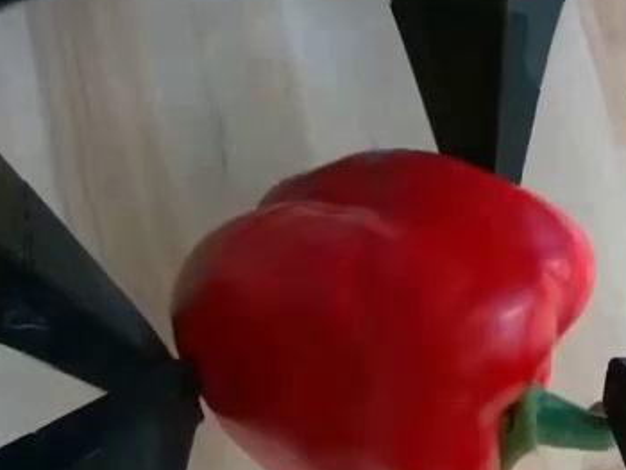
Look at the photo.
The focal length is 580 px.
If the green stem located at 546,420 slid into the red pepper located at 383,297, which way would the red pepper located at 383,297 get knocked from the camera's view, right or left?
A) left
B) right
A)
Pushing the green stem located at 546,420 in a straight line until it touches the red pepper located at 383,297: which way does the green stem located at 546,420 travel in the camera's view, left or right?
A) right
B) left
B)
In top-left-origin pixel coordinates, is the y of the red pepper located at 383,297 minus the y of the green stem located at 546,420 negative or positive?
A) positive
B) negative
B)
